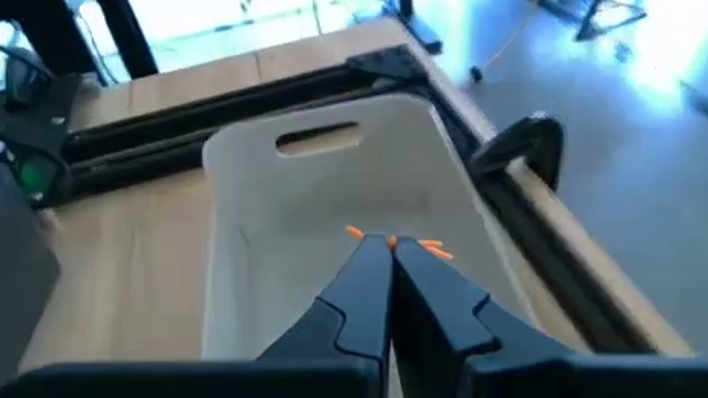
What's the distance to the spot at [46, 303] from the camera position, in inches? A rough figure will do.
13 inches

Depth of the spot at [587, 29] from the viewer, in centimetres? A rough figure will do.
220 centimetres

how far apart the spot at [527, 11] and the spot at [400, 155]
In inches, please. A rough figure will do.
95 inches

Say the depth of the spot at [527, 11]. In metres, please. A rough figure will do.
2.40 metres

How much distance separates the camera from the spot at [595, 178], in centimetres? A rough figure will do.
155 centimetres

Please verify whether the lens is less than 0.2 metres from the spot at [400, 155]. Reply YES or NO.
NO

